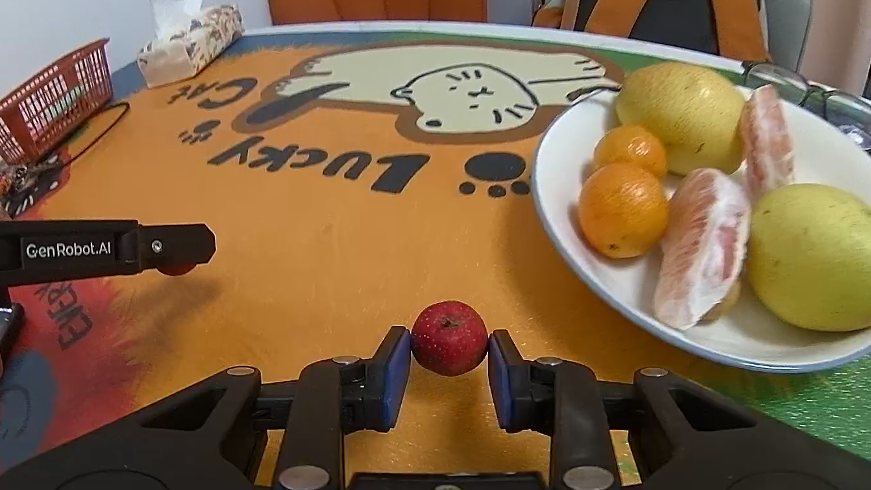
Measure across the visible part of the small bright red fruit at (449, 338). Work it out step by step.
True span ≈ 2.2 cm
Opposite edges: (449, 301), (449, 376)
Span in pixels = 376 − 301 = 75 px
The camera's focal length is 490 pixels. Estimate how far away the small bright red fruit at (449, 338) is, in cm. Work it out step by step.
Depth = focal length × true span ÷ span in pixels = 490 × 2.2 ÷ 75 = 14.4 cm
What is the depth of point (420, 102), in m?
0.37
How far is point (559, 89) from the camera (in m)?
0.36
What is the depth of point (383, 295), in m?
0.23
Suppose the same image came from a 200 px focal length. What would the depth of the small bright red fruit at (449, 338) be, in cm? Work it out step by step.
Depth = focal length × true span ÷ span in pixels = 200 × 2.2 ÷ 75 = 5.9 cm
